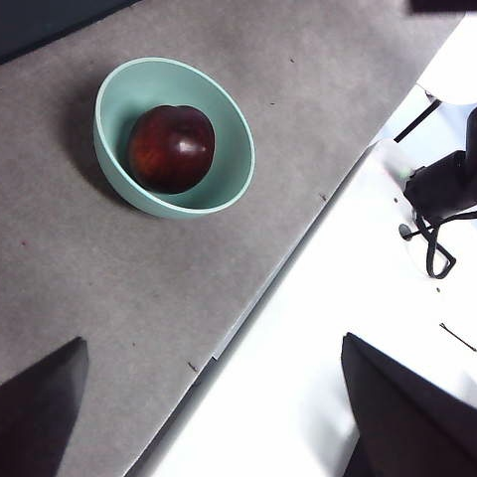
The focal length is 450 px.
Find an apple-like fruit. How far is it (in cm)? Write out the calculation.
Location: (172, 138)
Opposite edges: (171, 105), (171, 193)
Apparent size = 193 - 105 = 88 px
Real size ≈ 6.1 cm
Depth = focal length × real size / apparent size = 450 × 6.1 / 88 = 31.2 cm
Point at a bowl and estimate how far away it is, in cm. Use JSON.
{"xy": [145, 83], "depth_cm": 33.7}
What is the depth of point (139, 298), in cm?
31.9
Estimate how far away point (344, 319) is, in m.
0.408
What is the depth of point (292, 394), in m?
0.355
